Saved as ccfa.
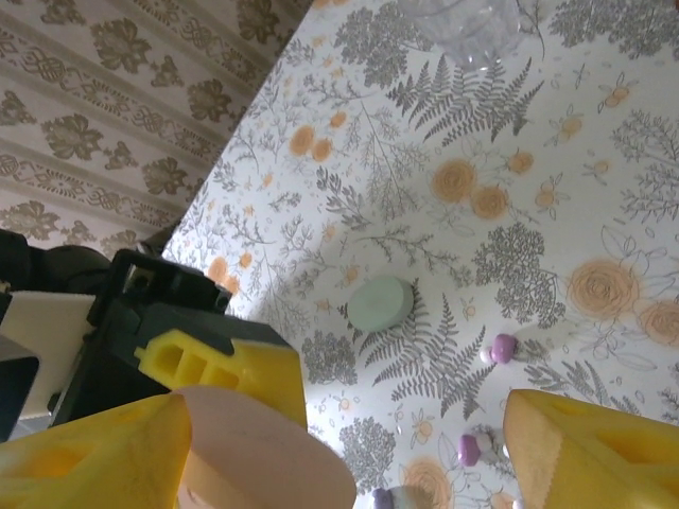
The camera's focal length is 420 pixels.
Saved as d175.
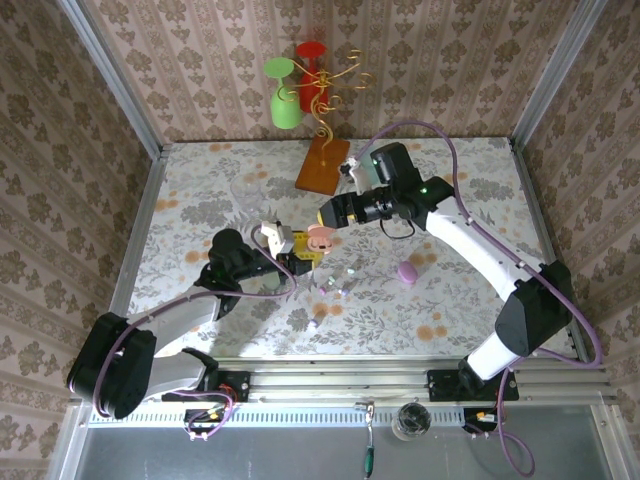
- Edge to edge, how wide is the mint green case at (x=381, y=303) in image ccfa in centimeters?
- 4.4 cm
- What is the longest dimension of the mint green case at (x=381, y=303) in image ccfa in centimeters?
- 6.2 cm
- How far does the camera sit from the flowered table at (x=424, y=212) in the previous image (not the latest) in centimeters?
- 37.7 cm
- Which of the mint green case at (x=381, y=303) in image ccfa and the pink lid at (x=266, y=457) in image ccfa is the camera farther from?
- The mint green case
